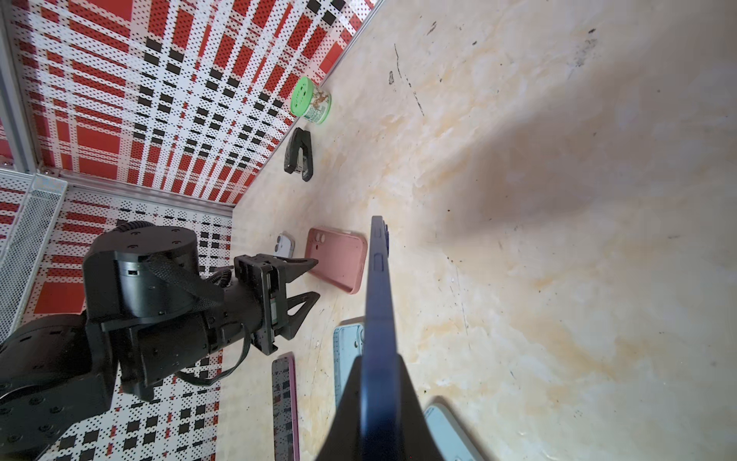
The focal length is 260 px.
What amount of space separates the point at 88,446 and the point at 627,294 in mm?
949

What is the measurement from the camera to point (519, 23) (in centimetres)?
24.6

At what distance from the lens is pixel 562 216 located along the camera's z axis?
195 millimetres

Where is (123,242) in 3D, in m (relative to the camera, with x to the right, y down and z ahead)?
(-0.191, 0.013, 0.197)

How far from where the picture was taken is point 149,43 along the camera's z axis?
0.473 m

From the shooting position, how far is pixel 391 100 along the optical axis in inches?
14.43

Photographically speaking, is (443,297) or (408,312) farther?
(408,312)

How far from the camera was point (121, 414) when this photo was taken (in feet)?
1.960

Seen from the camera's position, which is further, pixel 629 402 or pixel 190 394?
pixel 190 394

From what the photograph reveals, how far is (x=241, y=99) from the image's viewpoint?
606mm

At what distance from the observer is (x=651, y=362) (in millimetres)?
152

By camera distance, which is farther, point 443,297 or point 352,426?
point 443,297

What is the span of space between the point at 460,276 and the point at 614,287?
0.109 m

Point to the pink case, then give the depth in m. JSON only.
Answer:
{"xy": [339, 259], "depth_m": 0.393}

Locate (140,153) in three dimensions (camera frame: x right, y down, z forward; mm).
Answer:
(-610, -174, 675)

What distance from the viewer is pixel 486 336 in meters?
0.221

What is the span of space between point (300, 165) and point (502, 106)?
1.207 feet

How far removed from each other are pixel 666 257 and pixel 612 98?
108 millimetres
